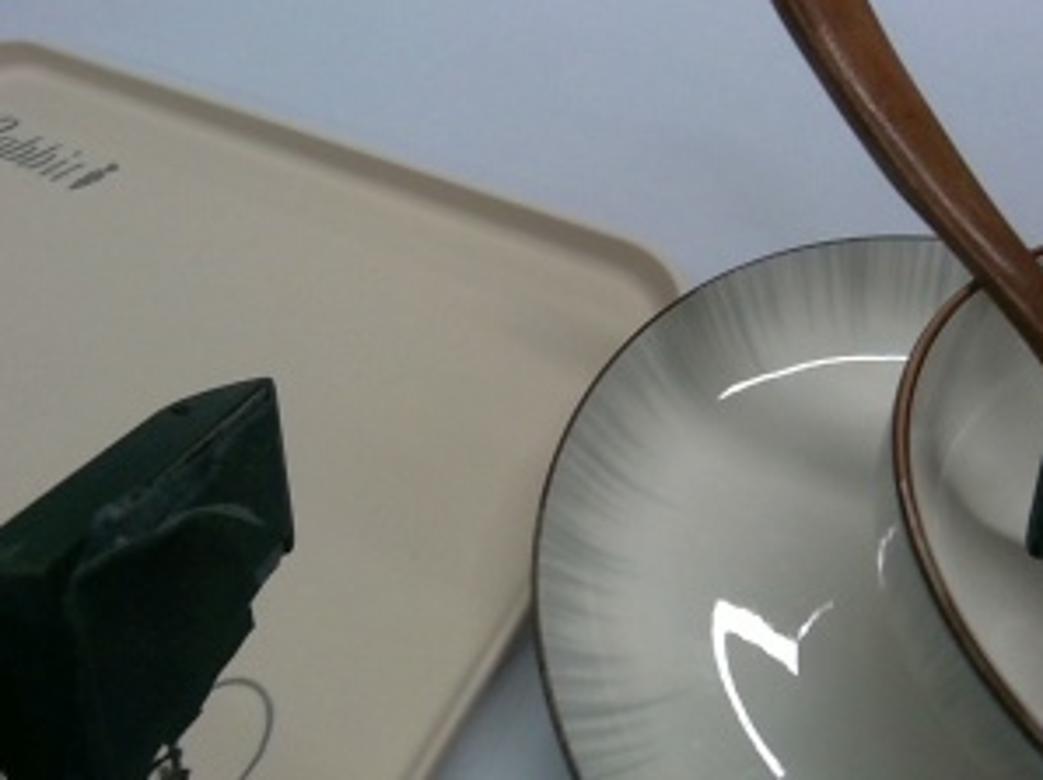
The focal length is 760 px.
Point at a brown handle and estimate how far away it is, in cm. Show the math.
Location: (953, 190)
Edge pixels: (898, 188), (957, 151)
Span in the image = √((957 − 898)² + (188 − 151)²) = 70 px
Real span ≈ 1.3 cm
Distance from the camera = focal length × real span / span in the image = 760 × 1.3 / 70 = 14.1 cm
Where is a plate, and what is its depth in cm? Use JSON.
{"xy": [729, 666], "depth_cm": 17.1}
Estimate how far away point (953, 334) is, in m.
0.137
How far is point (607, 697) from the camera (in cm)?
15.6
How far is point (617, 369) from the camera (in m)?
0.190
